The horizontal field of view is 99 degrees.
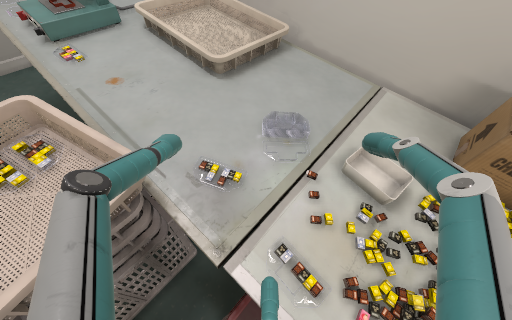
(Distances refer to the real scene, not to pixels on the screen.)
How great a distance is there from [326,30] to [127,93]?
84.0 cm

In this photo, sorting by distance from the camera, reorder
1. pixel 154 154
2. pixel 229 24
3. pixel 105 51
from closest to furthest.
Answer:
pixel 154 154
pixel 105 51
pixel 229 24

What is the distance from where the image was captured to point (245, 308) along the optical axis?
2.284 ft

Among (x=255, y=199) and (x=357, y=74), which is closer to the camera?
(x=255, y=199)

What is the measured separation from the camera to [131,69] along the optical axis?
83.9 centimetres

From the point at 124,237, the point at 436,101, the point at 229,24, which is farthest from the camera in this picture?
the point at 229,24

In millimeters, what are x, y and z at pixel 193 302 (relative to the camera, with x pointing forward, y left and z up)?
(1042, 297, -677)

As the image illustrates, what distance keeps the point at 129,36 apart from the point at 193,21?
317 mm

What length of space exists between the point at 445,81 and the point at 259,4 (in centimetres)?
88.0

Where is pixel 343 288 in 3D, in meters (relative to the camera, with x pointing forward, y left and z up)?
(0.449, -0.179, -0.263)

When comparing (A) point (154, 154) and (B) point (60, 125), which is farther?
(B) point (60, 125)

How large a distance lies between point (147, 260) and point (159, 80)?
2.162 ft

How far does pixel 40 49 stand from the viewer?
0.872m

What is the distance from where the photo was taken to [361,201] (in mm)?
577

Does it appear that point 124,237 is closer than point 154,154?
No

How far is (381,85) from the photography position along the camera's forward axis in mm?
926

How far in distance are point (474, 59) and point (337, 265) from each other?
2.566 ft

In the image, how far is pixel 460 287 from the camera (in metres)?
0.048

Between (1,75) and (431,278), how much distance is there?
3.091 meters

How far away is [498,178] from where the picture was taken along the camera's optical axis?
0.568m

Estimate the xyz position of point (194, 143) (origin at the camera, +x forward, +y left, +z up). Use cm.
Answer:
(65.0, 18.2, 4.9)

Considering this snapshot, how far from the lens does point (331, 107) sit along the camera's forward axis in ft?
2.606

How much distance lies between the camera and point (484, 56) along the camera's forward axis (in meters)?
0.676
